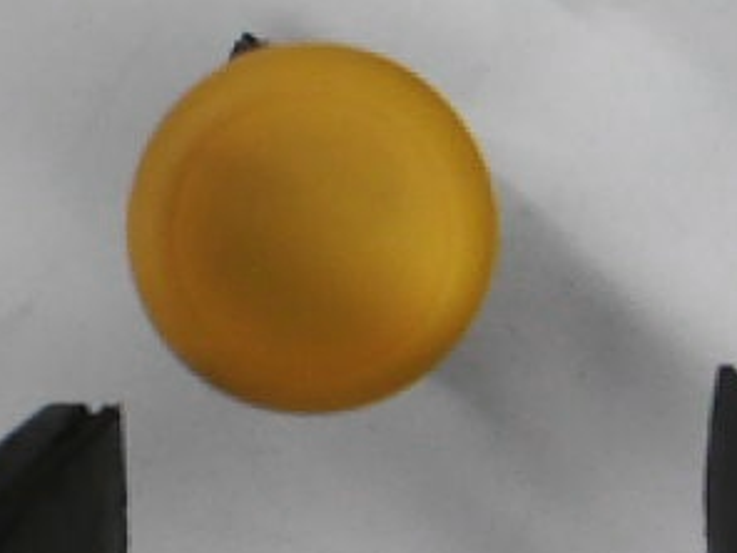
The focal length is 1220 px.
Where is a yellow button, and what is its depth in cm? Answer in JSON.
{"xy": [314, 215], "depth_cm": 12.5}
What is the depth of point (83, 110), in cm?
19.7
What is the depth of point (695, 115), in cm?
20.5
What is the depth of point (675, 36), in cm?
20.3
